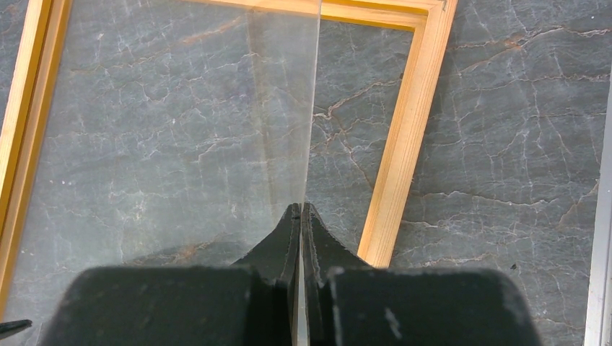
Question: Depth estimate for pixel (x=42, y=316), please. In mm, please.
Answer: I'd estimate 276 mm.

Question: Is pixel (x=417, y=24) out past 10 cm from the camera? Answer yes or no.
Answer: Yes

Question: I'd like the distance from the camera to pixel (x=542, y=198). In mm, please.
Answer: Roughly 188 mm from the viewpoint.

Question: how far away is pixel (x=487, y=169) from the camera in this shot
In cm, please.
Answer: Maybe 19.6 cm.

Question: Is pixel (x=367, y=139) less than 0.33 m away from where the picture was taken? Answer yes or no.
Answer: Yes

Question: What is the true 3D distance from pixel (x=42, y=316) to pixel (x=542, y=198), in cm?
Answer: That's roughly 40.5 cm.

